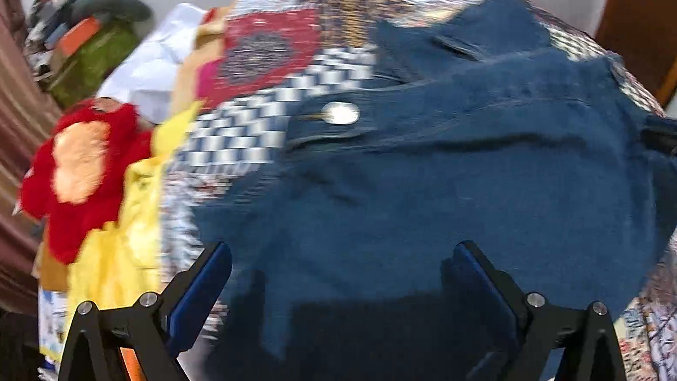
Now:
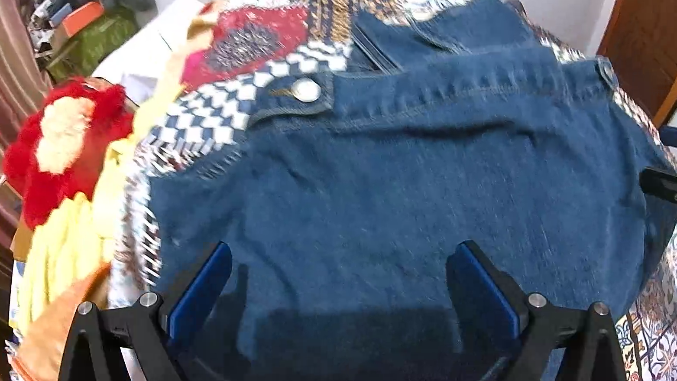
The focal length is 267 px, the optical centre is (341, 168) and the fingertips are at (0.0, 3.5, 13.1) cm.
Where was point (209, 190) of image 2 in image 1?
[251, 215]
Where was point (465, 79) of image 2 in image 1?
[489, 92]
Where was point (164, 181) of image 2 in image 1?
[205, 212]
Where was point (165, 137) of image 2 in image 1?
[194, 161]
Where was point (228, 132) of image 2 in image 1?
[258, 152]
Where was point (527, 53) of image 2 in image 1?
[545, 58]
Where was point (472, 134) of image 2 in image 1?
[497, 144]
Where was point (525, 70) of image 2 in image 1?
[543, 79]
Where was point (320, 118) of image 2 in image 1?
[356, 140]
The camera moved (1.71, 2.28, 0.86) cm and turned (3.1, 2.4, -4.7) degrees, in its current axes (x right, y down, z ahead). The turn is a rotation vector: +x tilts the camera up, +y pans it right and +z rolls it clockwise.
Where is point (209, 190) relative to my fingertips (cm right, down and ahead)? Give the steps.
Match in image 1: (251, 215)
Lens distortion: small
Corrected for the turn = (251, 215) rotated by (-3.1, -2.4, 4.7) degrees = (233, 223)
Parallax in y = 223 − 190 = 33 px
Pixels from centre = 223 − 168 = 55 px
Depth = (focal length × move down − pixels from centre × move ahead) / parallax = (267 × 2.28 − 55 × 0.86) / 33 = (608.76 − 47.3) / 33 = 561.46 / 33 = 17.0 cm
Right of the camera ≈ -9.3 cm
Down from the camera ≈ 1.6 cm
Offset = (right, down, depth) − fingertips = (-9.3, 1.6, 17.0) − (0.0, 3.5, 13.1) = (-9.3, -1.9, 3.9) cm
Between the fingers? no
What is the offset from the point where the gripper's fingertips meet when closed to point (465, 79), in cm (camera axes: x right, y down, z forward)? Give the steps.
Match in image 1: (489, 92)
Lens distortion: noticeable, but triangulation still works here
Corrected for the turn = (489, 92) rotated by (-3.1, -2.4, 4.7) degrees = (478, 120)
Parallax in y = 120 − 79 = 41 px
Pixels from centre = 120 − 168 = -48 px
Depth = (focal length × move down − pixels from centre × move ahead) / parallax = (267 × 2.28 − (-48) × 0.86) / 41 = (608.76 − (-41.28)) / 41 = 650.04 / 41 = 15.9 cm
Right of the camera ≈ 8.3 cm
Down from the camera ≈ -6.0 cm
Offset = (right, down, depth) − fingertips = (8.3, -6.0, 15.9) − (0.0, 3.5, 13.1) = (8.3, -9.5, 2.8) cm
Between the fingers? no
